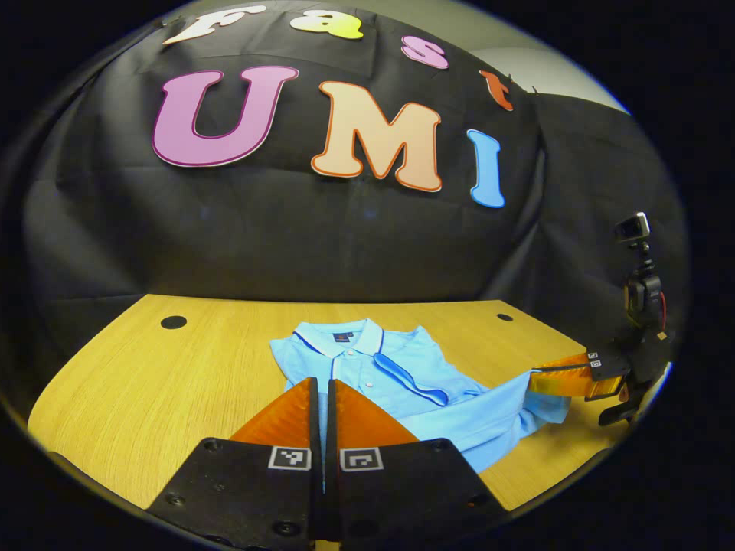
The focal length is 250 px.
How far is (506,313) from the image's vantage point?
61.5 cm

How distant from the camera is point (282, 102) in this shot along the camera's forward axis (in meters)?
0.365

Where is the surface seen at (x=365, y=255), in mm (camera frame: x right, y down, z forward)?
(-4, -51, 559)

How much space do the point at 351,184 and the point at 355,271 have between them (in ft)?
0.727

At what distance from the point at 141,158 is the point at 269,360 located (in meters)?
0.539

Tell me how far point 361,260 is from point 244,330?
0.307 meters

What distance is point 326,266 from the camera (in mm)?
539

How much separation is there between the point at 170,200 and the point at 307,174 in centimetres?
29.9

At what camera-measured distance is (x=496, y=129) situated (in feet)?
1.790

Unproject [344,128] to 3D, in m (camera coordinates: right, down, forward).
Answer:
(-0.035, -0.356, 0.437)

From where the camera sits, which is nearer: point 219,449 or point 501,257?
point 219,449

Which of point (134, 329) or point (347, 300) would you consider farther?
point (347, 300)

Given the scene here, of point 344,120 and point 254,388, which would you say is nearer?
point 254,388

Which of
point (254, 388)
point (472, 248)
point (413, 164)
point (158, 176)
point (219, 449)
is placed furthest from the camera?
point (472, 248)

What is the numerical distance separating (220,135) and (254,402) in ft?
1.728

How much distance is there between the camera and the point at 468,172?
566mm

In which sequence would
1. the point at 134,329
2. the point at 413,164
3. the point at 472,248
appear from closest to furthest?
the point at 134,329 → the point at 413,164 → the point at 472,248

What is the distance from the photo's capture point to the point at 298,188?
0.456m

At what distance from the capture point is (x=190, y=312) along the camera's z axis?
395mm

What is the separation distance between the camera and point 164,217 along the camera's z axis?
36.8cm

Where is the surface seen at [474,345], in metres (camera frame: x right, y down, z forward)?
(0.209, 0.147, 0.421)

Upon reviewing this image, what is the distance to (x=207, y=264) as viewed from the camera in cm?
44.6

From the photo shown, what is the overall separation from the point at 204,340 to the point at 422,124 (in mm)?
698
